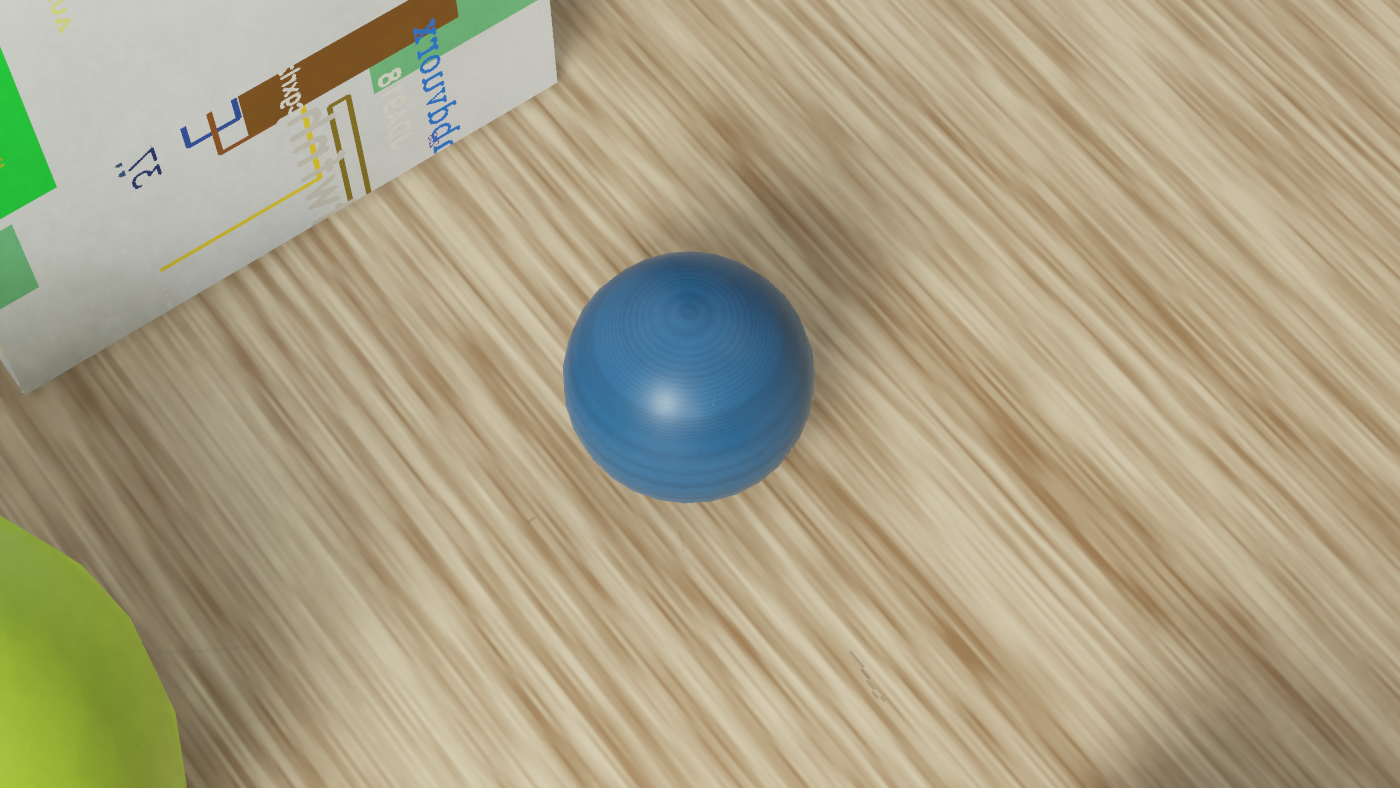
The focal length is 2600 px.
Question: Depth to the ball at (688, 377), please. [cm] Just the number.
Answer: 33.0

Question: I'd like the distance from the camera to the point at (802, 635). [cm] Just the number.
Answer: 34.7

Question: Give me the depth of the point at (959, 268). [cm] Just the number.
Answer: 37.5

